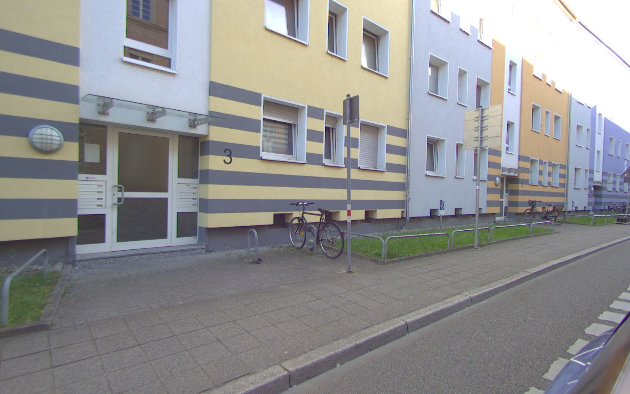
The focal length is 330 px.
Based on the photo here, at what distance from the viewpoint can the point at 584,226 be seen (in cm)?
1482

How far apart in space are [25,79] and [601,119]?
32655 mm

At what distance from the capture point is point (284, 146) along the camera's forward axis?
26.9 ft

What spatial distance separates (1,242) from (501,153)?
1676 centimetres

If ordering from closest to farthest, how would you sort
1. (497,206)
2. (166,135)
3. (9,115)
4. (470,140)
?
(9,115) < (166,135) < (470,140) < (497,206)

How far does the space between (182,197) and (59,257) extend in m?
2.16

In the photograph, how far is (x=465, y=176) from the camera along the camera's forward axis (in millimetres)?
13242

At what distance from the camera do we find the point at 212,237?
266 inches

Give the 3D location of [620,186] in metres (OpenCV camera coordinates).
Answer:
(24.72, -0.81, 27.17)

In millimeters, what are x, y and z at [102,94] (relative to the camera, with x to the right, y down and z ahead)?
(-3423, -1590, 5344)

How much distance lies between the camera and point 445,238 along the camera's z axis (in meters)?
8.89

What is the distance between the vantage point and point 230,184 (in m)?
6.81

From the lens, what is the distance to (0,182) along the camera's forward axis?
454cm

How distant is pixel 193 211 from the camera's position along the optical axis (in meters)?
6.80

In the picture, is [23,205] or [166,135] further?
[166,135]

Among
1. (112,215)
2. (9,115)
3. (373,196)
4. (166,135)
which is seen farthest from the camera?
(373,196)

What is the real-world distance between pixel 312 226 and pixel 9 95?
5250 millimetres

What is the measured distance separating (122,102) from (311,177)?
168 inches

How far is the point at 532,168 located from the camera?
15.9 m

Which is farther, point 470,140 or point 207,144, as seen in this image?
point 470,140

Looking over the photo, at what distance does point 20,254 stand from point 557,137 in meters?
24.1

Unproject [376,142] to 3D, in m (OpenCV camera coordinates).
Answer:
(1.90, -1.62, 10.31)

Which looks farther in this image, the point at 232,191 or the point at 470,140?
the point at 470,140
